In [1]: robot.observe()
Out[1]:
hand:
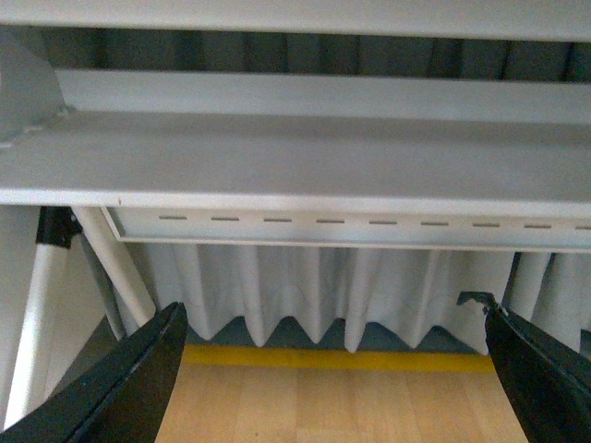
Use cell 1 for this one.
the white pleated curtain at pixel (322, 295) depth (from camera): 0.729 m.
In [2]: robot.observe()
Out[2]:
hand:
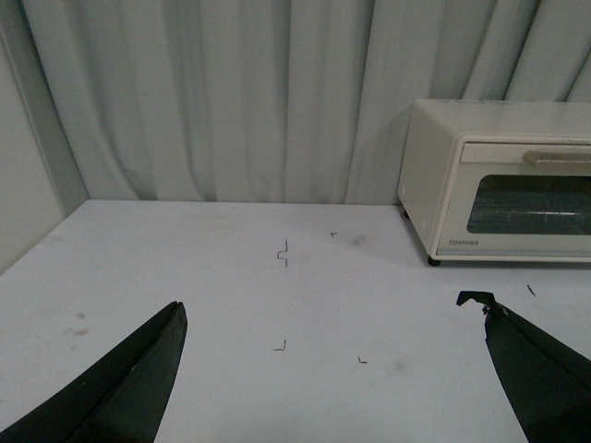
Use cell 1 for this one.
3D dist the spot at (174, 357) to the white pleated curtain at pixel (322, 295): 0.653 m.
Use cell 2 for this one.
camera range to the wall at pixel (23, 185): 0.554 m.
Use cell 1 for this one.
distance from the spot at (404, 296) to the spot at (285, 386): 0.308 m.
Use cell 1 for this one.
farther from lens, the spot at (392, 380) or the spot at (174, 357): The spot at (392, 380).
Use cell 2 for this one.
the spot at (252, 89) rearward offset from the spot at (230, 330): 0.139 m.
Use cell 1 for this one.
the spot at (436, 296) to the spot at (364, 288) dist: 0.146 m.
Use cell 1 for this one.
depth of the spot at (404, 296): 0.751 m.
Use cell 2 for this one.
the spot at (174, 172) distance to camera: 0.655 m.
